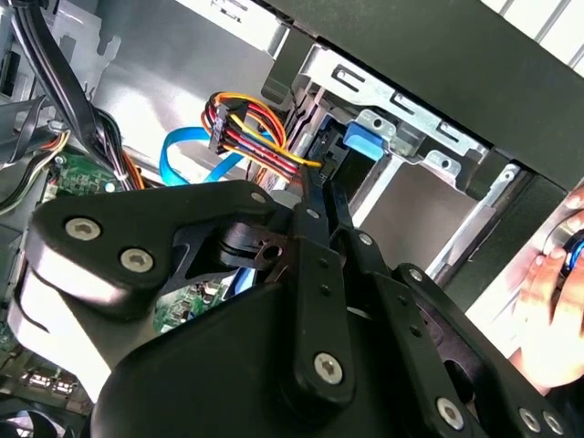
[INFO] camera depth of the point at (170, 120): 30 cm.
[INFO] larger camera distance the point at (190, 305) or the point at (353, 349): The point at (190, 305).
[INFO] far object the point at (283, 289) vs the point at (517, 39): The point at (517, 39).
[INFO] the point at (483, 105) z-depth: 13 cm.
